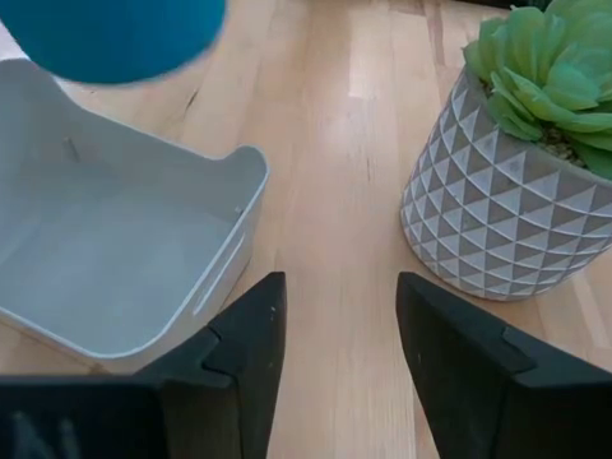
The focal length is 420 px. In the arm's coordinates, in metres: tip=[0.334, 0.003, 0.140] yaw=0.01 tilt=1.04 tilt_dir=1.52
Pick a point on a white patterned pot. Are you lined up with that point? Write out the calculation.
White patterned pot: pixel (523, 217)
Going straight down, the gripper lands at: (298, 428)
Gap right in the image ≈ 0.109 m
Gap up in the image ≈ 0.086 m
Image right, in the arm's axes = (cos(yaw), sin(yaw)) = (cos(0.01), sin(0.01)) = (1.000, 0.010)
Image up, in the arm's axes = (-sin(yaw), cos(yaw)) = (-0.010, 1.000)
Move = gap right * image right + gap up * image up = 0.109 * (1.000, 0.010) + 0.086 * (-0.010, 1.000) = (0.108, 0.087) m
New position = tip + move = (0.334, 0.003) + (0.108, 0.087) = (0.442, 0.090) m
Length of the move = sqrt(0.108^2 + 0.087^2) = 0.139 m
Lined up (within 0.02 m)? 0.139 >= 0.02, so no
